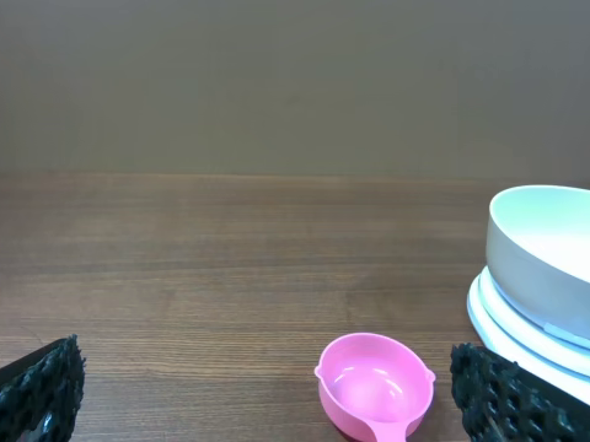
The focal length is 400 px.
[request] Which edge of the pink scoop at column 375, row 387, left or right as the camera sees it, should a person grab to hold it at the end farthest from the gripper?
[reply] Right
[request] If the gripper must avoid moving toward the pink scoop at column 375, row 387, should it shift left or right in the camera image?
[reply] Left
